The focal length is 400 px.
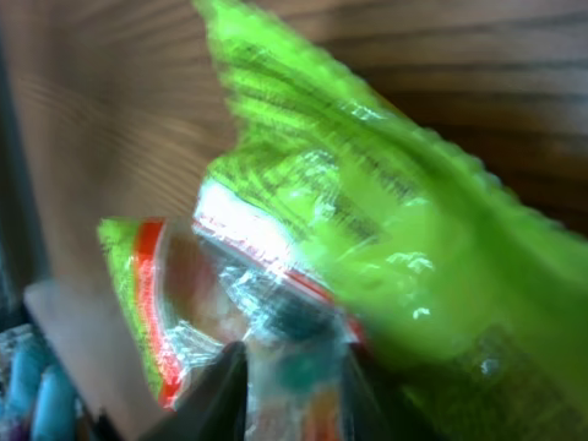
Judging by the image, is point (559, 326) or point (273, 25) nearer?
point (559, 326)

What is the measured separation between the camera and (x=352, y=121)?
8.6cm

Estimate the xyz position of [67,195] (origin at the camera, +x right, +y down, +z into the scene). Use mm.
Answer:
(-188, -21, 327)

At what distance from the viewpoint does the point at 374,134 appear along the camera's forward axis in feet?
0.27

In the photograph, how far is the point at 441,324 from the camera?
0.08 metres

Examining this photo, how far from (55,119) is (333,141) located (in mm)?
292

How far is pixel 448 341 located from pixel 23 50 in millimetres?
374

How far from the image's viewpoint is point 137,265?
131 mm

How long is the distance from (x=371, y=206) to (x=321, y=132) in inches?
0.76

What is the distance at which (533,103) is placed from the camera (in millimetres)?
77

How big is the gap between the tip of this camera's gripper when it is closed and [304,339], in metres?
0.007

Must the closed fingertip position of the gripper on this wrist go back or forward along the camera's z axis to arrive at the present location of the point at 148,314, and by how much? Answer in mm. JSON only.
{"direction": "forward", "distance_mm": 31}

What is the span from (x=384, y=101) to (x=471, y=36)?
2.4 cm

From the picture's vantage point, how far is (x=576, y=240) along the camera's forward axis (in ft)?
0.24

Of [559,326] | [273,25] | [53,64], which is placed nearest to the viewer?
[559,326]

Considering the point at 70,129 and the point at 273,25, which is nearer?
the point at 273,25

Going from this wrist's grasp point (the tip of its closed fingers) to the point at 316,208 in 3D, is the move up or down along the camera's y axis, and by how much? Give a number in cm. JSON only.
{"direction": "up", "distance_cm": 3.7}

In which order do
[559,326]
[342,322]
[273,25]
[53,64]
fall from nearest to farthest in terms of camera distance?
[559,326] → [342,322] → [273,25] → [53,64]

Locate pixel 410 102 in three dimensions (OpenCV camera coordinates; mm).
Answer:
(28, -28, 94)

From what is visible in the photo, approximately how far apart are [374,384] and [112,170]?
8.63 inches

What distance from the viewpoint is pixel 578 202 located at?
7.5 centimetres

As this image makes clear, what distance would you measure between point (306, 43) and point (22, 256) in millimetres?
456

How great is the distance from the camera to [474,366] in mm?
77

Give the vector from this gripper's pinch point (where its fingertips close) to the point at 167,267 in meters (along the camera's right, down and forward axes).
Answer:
(-0.040, -0.019, 0.034)

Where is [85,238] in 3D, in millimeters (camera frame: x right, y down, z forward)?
(-170, 14, 321)

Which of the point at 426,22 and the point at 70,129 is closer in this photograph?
the point at 426,22

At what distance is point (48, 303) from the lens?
20.91 inches
